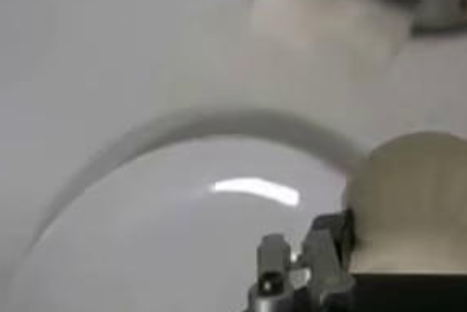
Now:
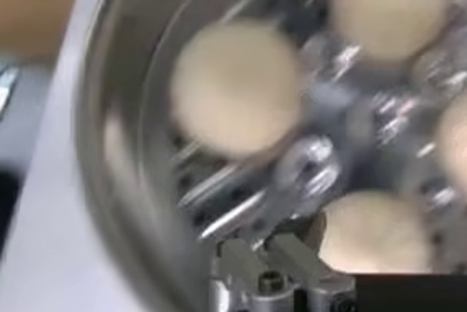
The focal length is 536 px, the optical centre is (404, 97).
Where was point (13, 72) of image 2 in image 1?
out of view
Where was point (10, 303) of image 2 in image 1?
out of view
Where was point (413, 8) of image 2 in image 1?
out of view
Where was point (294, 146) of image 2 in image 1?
out of view
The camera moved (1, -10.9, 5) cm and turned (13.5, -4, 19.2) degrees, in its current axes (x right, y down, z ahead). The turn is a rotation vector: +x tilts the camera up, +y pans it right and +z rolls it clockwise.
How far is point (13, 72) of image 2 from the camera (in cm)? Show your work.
Same point in image 1: out of view, so can't triangulate
Depth: about 92.6 cm
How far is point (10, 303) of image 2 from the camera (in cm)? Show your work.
Same point in image 1: out of view, so can't triangulate
Depth: about 40.1 cm
